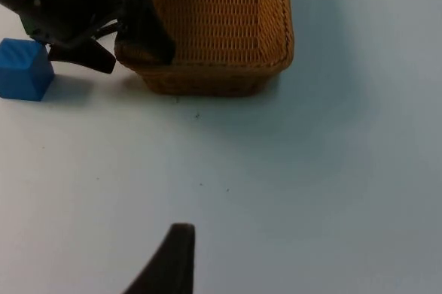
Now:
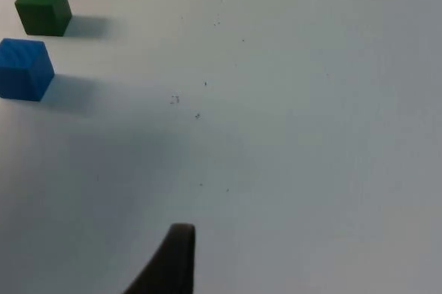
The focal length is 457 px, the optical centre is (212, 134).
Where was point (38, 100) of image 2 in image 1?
[38, 100]
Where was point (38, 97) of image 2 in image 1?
[38, 97]
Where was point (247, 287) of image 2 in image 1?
[245, 287]
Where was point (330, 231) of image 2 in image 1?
[328, 232]
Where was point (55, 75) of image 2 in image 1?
[54, 76]
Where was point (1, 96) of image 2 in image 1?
[1, 96]
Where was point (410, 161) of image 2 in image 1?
[409, 161]
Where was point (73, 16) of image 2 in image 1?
hidden
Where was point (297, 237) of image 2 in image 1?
[296, 237]
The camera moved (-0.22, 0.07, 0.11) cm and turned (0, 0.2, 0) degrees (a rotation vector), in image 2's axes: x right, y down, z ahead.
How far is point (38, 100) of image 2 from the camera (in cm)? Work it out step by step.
In image 1: (38, 100)
Lens distortion: small
Corrected for the turn = (38, 100) rotated by (0, -0.2, 0) degrees = (36, 100)
Shift in x = 36 - 38 = -2 px, too small to triangulate
Depth by eye ≈ 53.8 cm
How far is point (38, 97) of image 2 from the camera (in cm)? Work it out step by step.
In image 1: (38, 97)
Lens distortion: small
Corrected for the turn = (38, 97) rotated by (0, -0.2, 0) degrees = (36, 97)
Shift in x = 36 - 38 = -2 px, too small to triangulate
Depth by eye ≈ 53.5 cm
